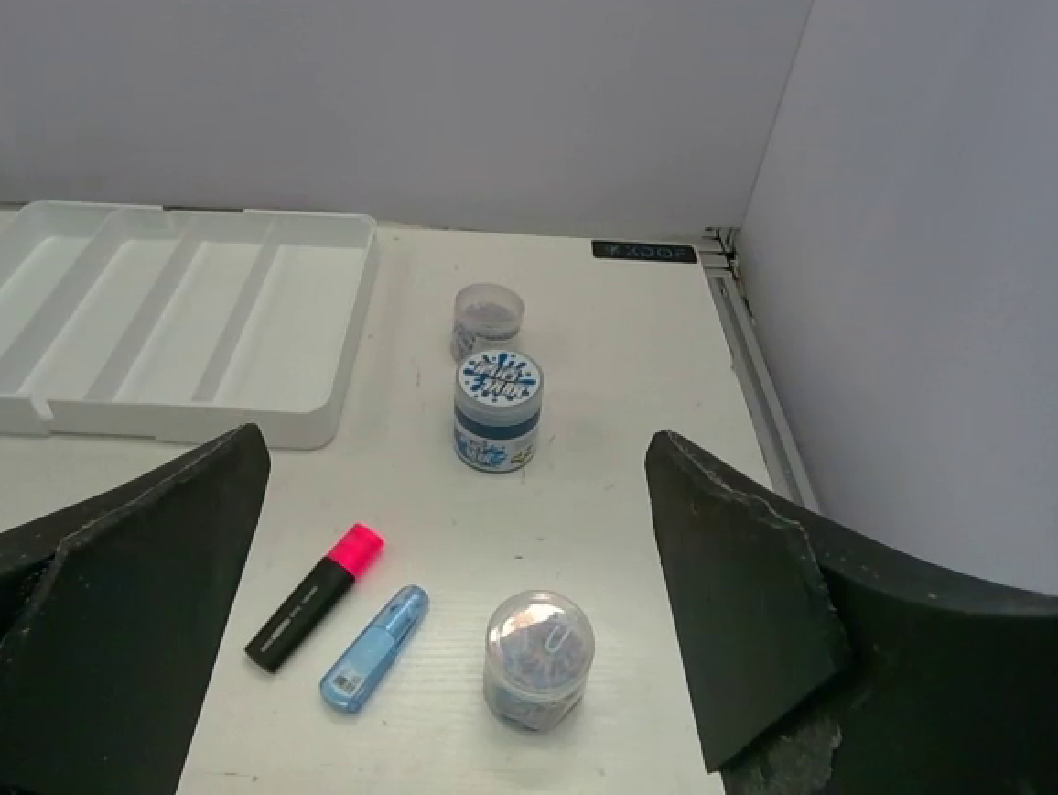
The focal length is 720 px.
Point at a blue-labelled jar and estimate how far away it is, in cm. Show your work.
Position in the image: (498, 381)
Endpoints: (498, 348), (498, 471)
Apparent size = 471 - 348 = 123 px
True size ~ 9.0 cm
Distance = focal length * true size / apparent size = 720 * 9.0 / 123 = 52.7 cm
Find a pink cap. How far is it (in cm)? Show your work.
Position in the image: (361, 546)
Endpoints: (343, 566), (371, 530)
Apparent size = sqrt((371 - 343)**2 + (566 - 530)**2) = 46 px
True size ~ 2.9 cm
Distance = focal length * true size / apparent size = 720 * 2.9 / 46 = 45.4 cm
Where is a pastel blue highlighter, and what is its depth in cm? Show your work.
Position in the image: (372, 653)
Endpoints: (331, 706), (424, 590)
Apparent size = sqrt((424 - 331)**2 + (706 - 590)**2) = 149 px
True size ~ 8.5 cm
Distance = focal length * true size / apparent size = 720 * 8.5 / 149 = 41.1 cm
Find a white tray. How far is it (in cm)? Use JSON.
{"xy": [105, 319], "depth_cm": 64.2}
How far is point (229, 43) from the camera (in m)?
0.69
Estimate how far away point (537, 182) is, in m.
0.78
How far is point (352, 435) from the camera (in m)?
0.56
